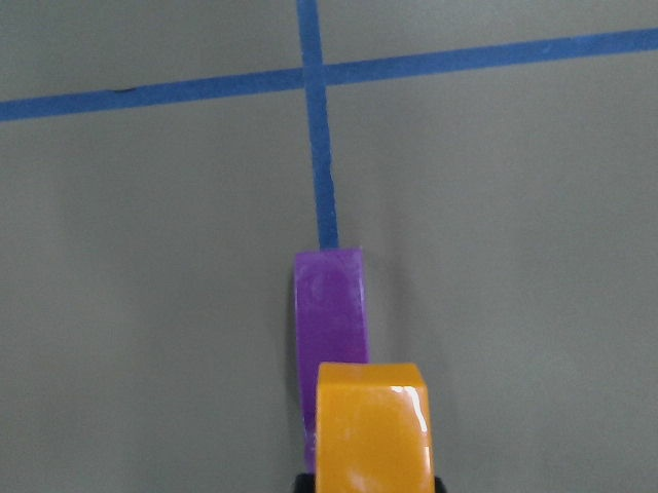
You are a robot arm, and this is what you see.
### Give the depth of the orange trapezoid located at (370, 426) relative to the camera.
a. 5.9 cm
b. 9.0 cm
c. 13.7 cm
c.

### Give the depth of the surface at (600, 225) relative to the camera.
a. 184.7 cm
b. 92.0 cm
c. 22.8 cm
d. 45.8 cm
c.

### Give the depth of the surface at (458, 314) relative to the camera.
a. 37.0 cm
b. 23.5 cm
b.

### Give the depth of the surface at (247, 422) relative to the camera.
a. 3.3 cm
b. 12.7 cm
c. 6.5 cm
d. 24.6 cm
d.

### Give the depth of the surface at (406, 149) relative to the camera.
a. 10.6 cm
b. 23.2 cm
b.

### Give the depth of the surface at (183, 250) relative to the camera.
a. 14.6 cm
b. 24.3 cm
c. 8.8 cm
b.

